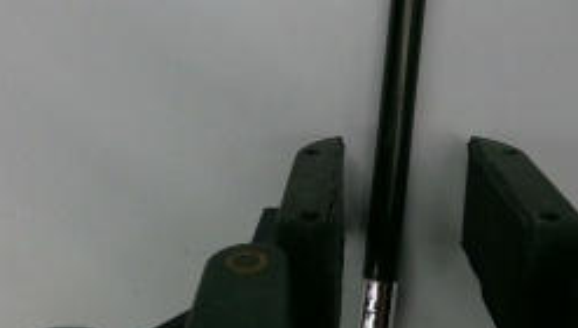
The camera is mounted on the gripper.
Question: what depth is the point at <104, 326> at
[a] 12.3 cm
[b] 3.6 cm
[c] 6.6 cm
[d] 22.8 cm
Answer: a

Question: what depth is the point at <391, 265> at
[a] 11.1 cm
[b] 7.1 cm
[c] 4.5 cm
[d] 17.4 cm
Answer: a

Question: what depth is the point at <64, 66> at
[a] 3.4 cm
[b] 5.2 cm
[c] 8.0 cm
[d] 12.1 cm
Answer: d

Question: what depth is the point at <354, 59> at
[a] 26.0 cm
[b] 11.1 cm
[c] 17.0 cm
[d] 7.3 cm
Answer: b

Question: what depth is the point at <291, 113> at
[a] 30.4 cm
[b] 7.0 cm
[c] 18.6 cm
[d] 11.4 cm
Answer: d

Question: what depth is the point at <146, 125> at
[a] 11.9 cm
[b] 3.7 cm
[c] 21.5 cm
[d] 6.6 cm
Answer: a

